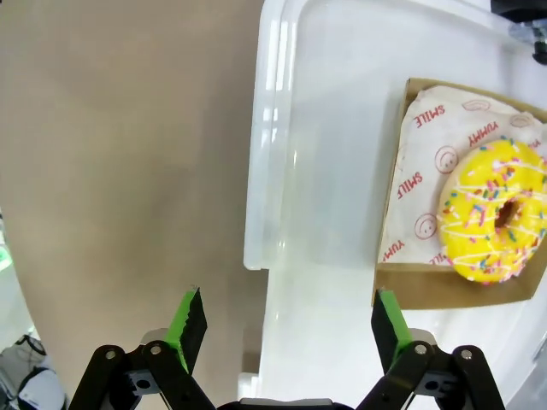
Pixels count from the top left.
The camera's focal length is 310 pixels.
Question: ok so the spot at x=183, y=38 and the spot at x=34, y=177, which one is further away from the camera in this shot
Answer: The spot at x=34, y=177.

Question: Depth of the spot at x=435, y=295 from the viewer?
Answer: About 18.4 centimeters.

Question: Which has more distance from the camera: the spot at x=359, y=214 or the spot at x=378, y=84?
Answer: The spot at x=359, y=214.

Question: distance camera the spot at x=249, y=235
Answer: About 17.3 centimeters.

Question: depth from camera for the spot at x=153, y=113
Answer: About 17.9 centimeters.

